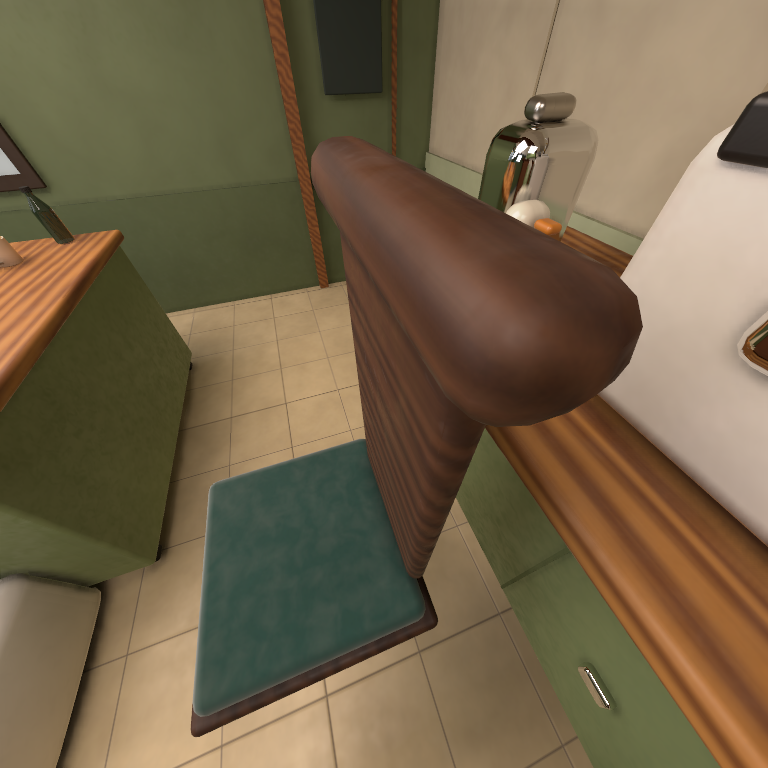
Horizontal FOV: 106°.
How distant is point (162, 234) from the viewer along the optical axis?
2.134 meters

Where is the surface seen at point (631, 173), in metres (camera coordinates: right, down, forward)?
(0.923, -0.785, 1.075)

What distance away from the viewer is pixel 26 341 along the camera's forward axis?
0.850 m

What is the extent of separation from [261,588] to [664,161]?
1727 millimetres

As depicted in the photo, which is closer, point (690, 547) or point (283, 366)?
point (690, 547)

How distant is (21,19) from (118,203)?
2.545 ft

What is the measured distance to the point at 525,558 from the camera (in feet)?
2.210

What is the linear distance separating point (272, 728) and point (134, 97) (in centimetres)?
305.3

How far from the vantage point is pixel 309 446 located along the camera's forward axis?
62.77 inches

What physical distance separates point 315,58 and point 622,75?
1749 millimetres

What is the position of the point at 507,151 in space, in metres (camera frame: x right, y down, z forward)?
(0.266, -0.501, 0.621)

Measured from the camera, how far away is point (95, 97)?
1.626m

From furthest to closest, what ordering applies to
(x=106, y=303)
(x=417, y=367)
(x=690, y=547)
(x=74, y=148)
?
(x=74, y=148) → (x=106, y=303) → (x=690, y=547) → (x=417, y=367)

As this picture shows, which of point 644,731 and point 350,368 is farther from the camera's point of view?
point 350,368

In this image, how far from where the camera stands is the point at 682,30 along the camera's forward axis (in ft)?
2.837

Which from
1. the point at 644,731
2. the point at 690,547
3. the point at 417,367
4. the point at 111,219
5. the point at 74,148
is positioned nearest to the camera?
the point at 417,367

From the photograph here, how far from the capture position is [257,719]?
922 millimetres

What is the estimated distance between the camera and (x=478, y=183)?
1.838 meters

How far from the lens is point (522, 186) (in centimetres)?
62.9

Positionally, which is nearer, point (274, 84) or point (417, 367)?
point (417, 367)

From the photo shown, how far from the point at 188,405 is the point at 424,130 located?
8.636ft

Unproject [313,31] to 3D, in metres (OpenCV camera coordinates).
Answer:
(-0.419, -2.096, 1.714)

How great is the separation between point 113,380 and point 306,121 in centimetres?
203.6
